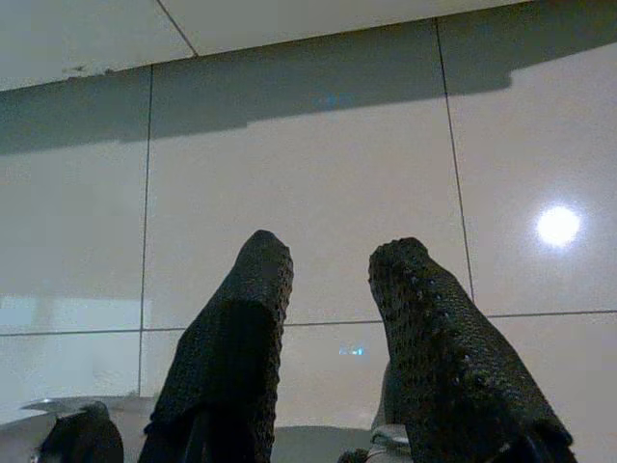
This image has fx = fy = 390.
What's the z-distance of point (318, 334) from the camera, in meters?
0.647 meters
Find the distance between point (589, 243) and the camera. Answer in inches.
23.2 inches
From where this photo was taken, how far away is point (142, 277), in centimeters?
73.0 centimeters
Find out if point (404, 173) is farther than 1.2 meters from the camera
no
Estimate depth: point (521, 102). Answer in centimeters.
65.1 centimeters
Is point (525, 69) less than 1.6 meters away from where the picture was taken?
yes
